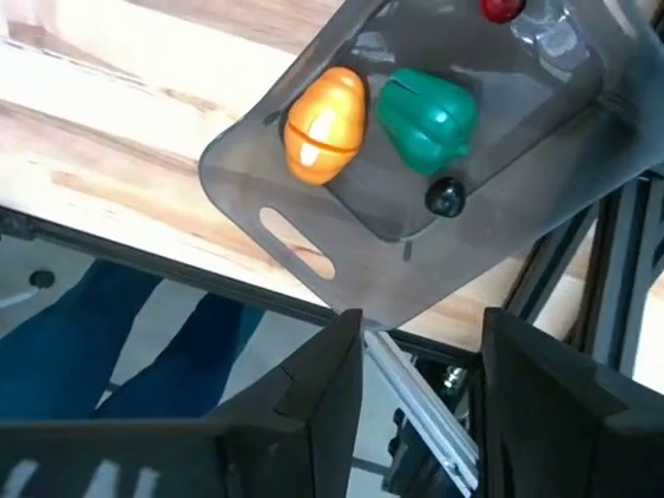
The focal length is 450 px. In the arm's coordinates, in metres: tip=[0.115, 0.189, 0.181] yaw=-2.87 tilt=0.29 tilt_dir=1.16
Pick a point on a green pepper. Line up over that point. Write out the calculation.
Green pepper: at (425, 109)
Spot straight below the gripper: (462, 127)
Offset right in the picture ~ -0.019 m
Offset up in the picture ~ 0.009 m
Picture right, in the arm's axes = (cos(yaw), sin(yaw)) = (cos(-2.87), sin(-2.87)) = (-0.963, -0.268)
Picture up, in the arm's axes = (-sin(yaw), cos(yaw)) = (0.268, -0.963)
Move = offset right * picture right + offset up * picture up = -0.019 * (-0.963, -0.268) + 0.009 * (0.268, -0.963) = (0.021, -0.004) m
Goal = tip + move = (0.115, 0.189) + (0.021, -0.004) = (0.136, 0.185) m
Length of the move = sqrt(0.021**2 + (-0.004)**2) = 0.021 m
Lined up already (within 0.02 m)? 0.021 >= 0.02, so no
